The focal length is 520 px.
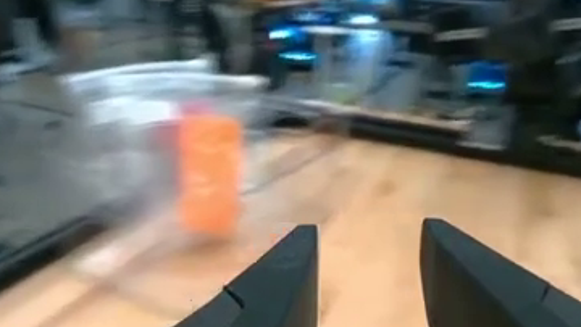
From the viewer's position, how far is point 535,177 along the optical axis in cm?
68.3

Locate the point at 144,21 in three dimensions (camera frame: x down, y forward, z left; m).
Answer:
(-1.360, 5.085, 1.387)

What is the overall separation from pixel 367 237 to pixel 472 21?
277 millimetres

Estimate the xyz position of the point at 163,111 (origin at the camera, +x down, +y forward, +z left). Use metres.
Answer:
(-0.046, 0.473, 0.112)

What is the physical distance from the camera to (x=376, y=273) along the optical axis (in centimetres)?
45.6

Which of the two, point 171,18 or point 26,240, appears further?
point 171,18

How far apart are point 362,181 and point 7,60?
2934mm

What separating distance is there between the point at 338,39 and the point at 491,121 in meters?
3.925

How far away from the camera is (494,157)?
0.732 meters

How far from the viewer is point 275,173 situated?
2.190 feet

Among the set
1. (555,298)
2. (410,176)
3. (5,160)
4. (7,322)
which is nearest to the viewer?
(555,298)

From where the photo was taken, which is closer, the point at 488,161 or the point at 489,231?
the point at 489,231

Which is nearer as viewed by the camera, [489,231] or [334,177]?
[489,231]

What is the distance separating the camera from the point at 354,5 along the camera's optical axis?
4611 millimetres

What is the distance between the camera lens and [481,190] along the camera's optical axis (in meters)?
0.635

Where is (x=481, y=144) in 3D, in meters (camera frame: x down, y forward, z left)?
(-0.028, 0.743, -0.278)

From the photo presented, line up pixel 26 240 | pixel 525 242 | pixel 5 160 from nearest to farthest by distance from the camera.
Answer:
pixel 26 240, pixel 525 242, pixel 5 160

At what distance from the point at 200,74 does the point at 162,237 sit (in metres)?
0.163

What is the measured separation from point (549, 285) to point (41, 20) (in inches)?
139.40

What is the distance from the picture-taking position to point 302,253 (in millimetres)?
88

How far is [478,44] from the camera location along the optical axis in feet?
1.879

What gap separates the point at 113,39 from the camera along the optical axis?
5.035 metres

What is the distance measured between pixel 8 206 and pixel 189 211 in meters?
2.364
